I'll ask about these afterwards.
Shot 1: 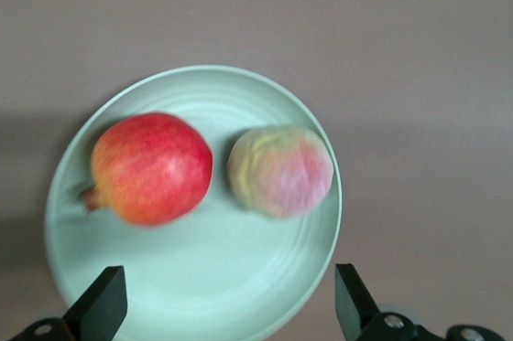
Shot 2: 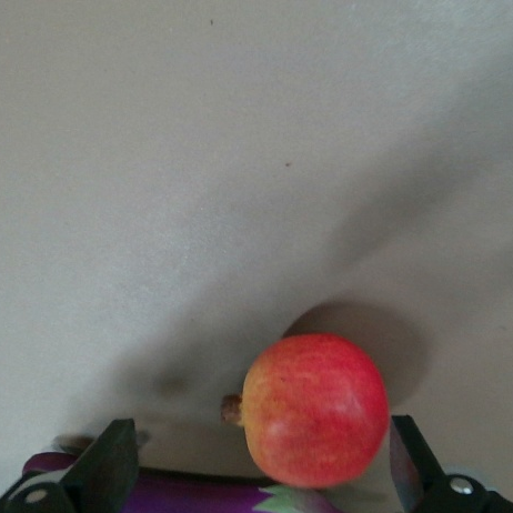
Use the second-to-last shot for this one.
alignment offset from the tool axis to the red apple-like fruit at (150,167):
left: 5.2 cm, up: 3.7 cm
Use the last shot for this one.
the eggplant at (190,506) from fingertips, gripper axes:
left: 5.6 cm, down: 11.2 cm, forward: 10.7 cm
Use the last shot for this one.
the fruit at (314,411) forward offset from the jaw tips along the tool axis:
3.1 cm
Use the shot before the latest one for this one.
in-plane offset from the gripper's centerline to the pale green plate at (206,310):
left: 2.7 cm, down: 9.3 cm
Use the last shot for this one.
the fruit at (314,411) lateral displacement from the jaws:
right: 2.1 cm
